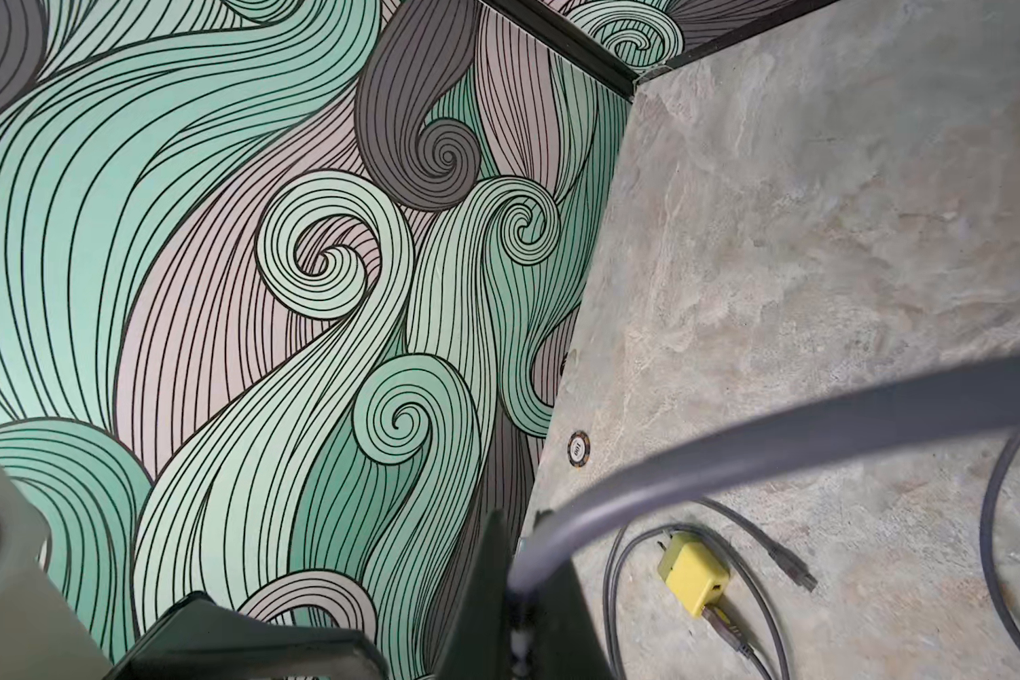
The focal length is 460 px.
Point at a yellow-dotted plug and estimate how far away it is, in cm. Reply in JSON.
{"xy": [692, 573], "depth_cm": 37.7}
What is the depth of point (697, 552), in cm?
38.4
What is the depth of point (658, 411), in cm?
48.5
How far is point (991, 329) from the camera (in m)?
0.29
